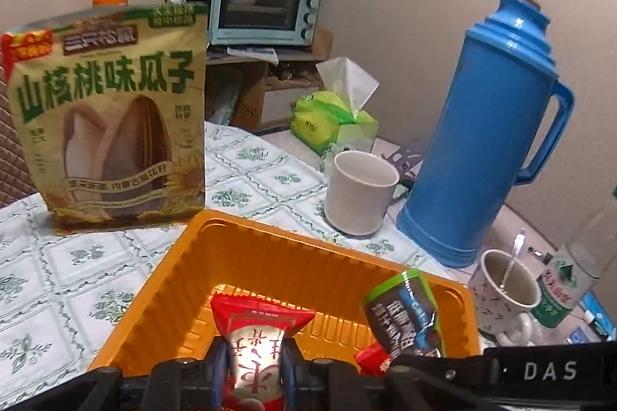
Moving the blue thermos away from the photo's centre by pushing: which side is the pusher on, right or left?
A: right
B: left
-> B
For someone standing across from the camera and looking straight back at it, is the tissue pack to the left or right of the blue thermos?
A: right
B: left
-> A
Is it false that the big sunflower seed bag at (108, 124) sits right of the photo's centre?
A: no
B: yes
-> B
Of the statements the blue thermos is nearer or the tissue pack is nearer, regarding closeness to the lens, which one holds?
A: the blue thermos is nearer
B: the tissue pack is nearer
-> A
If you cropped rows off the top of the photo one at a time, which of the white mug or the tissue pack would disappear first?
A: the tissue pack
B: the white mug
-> A
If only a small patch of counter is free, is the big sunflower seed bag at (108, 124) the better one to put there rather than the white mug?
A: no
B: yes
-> A
